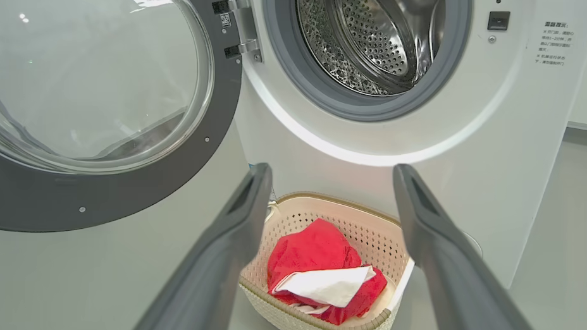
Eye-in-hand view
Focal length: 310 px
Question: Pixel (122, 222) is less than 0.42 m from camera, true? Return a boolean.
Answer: false

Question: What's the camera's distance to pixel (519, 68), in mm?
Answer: 311 mm.

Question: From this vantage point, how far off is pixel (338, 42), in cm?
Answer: Looks like 75.3 cm.

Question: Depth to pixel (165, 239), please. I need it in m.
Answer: Estimated at 0.753 m.

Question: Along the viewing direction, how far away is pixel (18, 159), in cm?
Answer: Maybe 34.8 cm.

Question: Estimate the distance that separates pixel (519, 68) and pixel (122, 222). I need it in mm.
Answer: Roughly 877 mm in a straight line.

